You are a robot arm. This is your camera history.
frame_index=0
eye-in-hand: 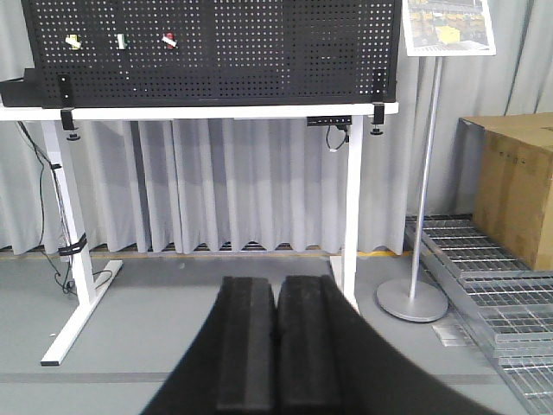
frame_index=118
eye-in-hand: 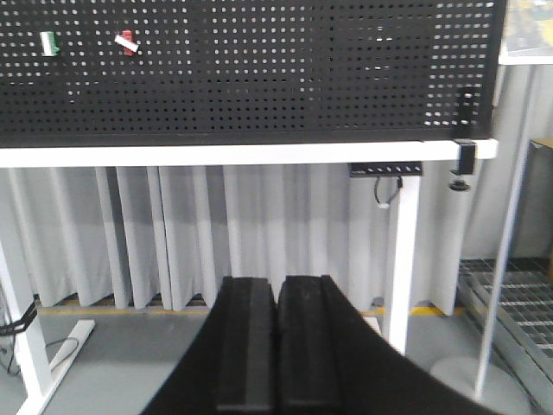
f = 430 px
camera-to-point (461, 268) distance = 1.7 m
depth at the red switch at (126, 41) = 0.7 m
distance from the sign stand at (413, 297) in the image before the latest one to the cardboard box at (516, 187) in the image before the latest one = 0.6 m
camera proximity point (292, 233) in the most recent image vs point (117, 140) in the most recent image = Point (117, 140) in the most recent image
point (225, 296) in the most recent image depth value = 0.1 m
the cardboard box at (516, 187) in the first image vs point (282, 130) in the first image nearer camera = The cardboard box at (516, 187) in the first image
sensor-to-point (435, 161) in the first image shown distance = 2.1 m
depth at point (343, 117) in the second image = 0.8 m
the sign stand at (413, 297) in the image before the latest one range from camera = 1.7 m
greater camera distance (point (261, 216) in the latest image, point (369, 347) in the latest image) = Point (261, 216) in the latest image
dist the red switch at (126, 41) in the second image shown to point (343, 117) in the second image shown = 0.4 m
